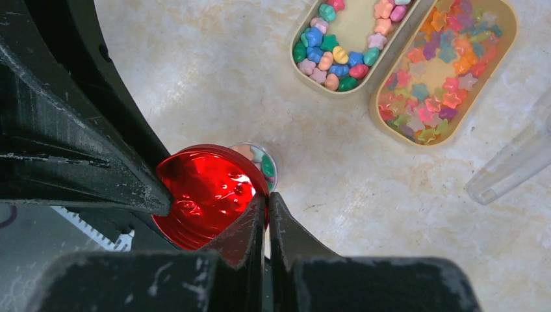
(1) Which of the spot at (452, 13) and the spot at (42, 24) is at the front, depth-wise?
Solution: spot at (42, 24)
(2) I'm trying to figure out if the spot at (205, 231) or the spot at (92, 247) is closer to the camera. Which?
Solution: spot at (205, 231)
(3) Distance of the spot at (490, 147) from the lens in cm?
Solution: 36.4
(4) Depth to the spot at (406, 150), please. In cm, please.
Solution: 37.1
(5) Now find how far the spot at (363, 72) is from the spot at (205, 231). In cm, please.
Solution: 27.9
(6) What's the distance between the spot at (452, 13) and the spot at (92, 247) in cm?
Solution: 57.1
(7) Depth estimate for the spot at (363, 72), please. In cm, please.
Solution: 34.5
